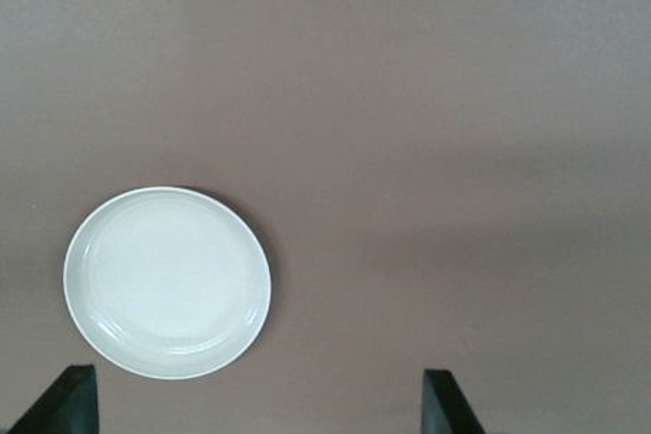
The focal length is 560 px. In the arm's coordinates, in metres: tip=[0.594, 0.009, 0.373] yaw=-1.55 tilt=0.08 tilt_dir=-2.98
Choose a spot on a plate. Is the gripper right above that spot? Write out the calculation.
Plate: at (165, 274)
Going straight down, the gripper lands at: (281, 167)
Gap right in the image ≈ -0.118 m
Gap up in the image ≈ -0.106 m
Image right, in the arm's axes = (cos(yaw), sin(yaw)) = (cos(-1.55), sin(-1.55)) = (0.021, -1.000)
Image up, in the arm's axes = (-sin(yaw), cos(yaw)) = (1.000, 0.021)
Move = gap right × image right + gap up × image up = -0.118 × (0.021, -1.000) + (-0.106) × (1.000, 0.021) = (-0.108, 0.116) m
Goal = tip + move = (0.594, 0.009) + (-0.108, 0.116) = (0.486, 0.125) m
Length of the move = √((-0.108)² + 0.116²) = 0.158 m
Lined up (within 0.02 m)? 0.158 ≥ 0.02, so no
